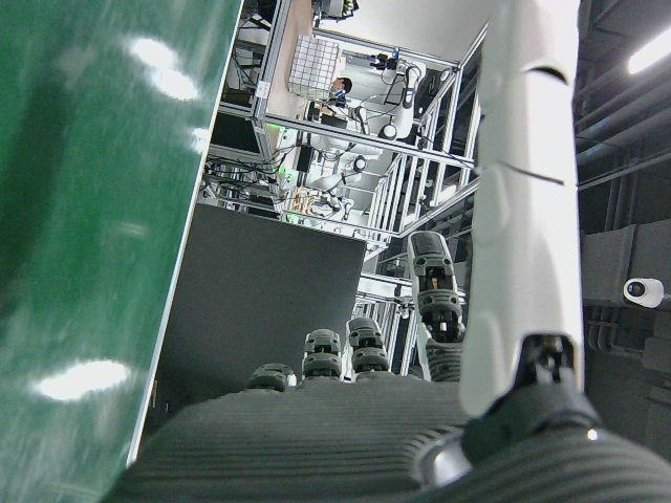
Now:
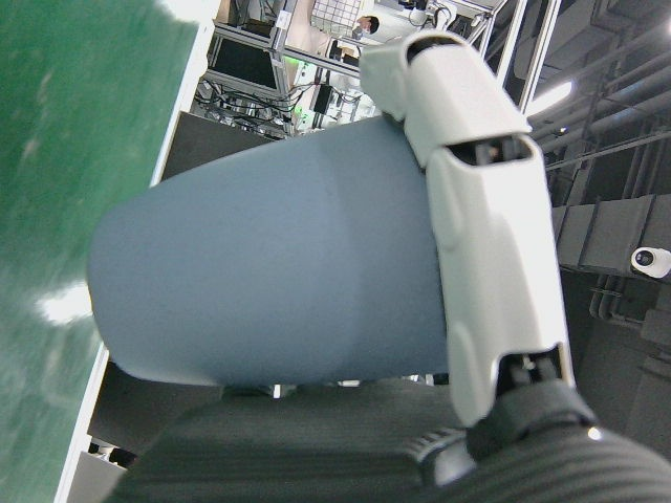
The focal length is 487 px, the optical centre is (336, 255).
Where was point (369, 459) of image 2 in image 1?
on the gripper
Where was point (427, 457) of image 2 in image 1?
on the gripper
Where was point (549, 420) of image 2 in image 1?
on the gripper
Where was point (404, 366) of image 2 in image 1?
hidden
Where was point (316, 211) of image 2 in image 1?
moved
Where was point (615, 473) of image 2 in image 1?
on the gripper
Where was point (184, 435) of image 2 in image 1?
on the gripper
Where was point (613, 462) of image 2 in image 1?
on the gripper
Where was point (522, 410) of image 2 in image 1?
on the gripper
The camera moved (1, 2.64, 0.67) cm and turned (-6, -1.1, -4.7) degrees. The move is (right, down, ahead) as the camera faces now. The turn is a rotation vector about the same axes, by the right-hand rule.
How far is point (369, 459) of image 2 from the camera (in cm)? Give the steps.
Match in image 1: it moves with the camera, so can't triangulate
Depth ≈ 10.1 cm
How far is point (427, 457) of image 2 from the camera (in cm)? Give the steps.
Match in image 1: it moves with the camera, so can't triangulate
Depth ≈ 9.9 cm
